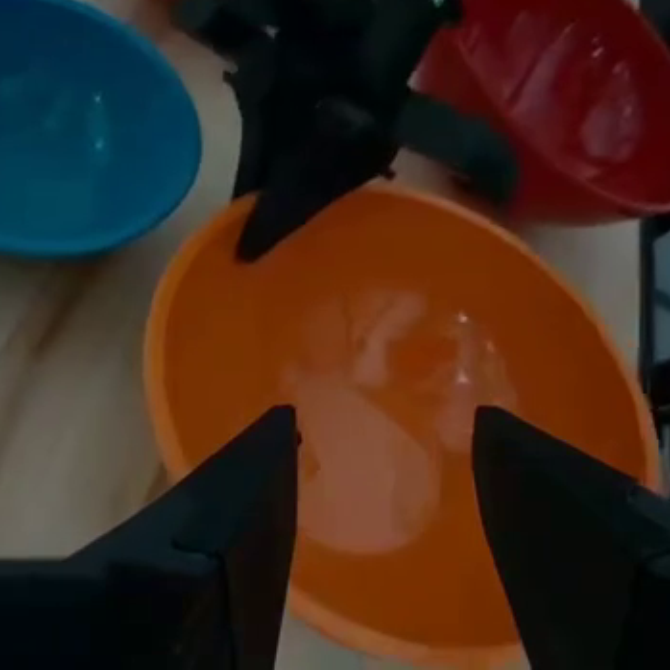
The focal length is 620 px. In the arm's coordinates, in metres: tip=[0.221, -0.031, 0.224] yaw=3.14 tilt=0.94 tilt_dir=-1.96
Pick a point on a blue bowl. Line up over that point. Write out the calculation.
Blue bowl: at (14, 104)
Going straight down, the gripper lands at: (139, 580)
Offset right in the image ≈ -0.108 m
Offset up in the image ≈ 0.231 m
Image right, in the arm's axes = (cos(yaw), sin(yaw)) = (cos(3.14), sin(3.14)) = (-1.000, 0.002)
Image up, in the arm's axes = (-sin(yaw), cos(yaw)) = (-0.002, -1.000)
Move = offset right × image right + offset up × image up = -0.108 × (-1.000, 0.002) + 0.231 × (-0.002, -1.000) = (0.108, -0.231) m
Goal = tip + move = (0.221, -0.031) + (0.108, -0.231) = (0.329, -0.262) m
Length of the move = √(0.108² + (-0.231)²) = 0.255 m
Lined up before the move (within 0.02 m)? 0.255 ≥ 0.02, so no
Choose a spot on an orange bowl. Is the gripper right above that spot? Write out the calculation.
Orange bowl: at (398, 321)
Going straight down, the gripper lands at: (139, 580)
Offset right in the image ≈ 0.107 m
Offset up in the image ≈ 0.132 m
Image right, in the arm's axes = (cos(yaw), sin(yaw)) = (cos(3.14), sin(3.14)) = (-1.000, 0.002)
Image up, in the arm's axes = (-sin(yaw), cos(yaw)) = (-0.002, -1.000)
Move = offset right × image right + offset up × image up = 0.107 × (-1.000, 0.002) + 0.132 × (-0.002, -1.000) = (-0.107, -0.132) m
Goal = tip + move = (0.221, -0.031) + (-0.107, -0.132) = (0.114, -0.163) m
Length of the move = √((-0.107)² + (-0.132)²) = 0.170 m
Lined up (within 0.02 m)? 0.170 ≥ 0.02, so no
